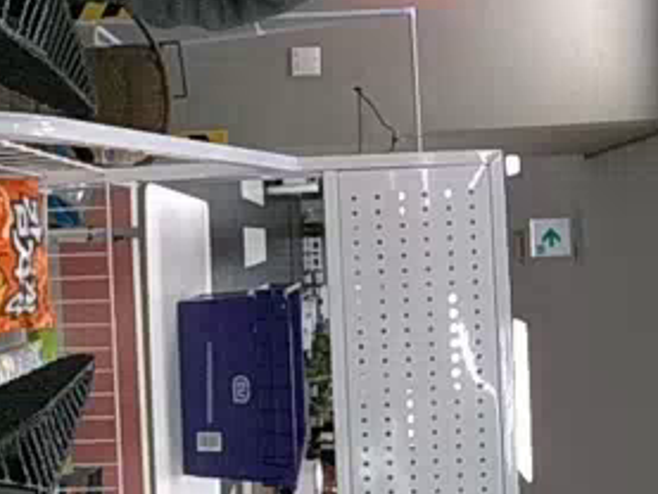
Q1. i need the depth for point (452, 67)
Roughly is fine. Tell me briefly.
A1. About 2.2 m from the camera.

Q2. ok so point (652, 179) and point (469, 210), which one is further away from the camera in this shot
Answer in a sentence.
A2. I think point (652, 179).

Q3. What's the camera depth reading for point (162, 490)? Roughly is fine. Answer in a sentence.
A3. Its depth is about 1.3 m.

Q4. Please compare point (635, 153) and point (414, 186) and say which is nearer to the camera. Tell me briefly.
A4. Closer: point (414, 186)

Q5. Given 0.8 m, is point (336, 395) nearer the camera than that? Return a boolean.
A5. True

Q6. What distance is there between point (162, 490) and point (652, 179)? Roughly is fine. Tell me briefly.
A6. 2.4 m

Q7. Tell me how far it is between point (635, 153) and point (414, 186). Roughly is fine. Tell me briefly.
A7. Around 2.5 m, point to point.

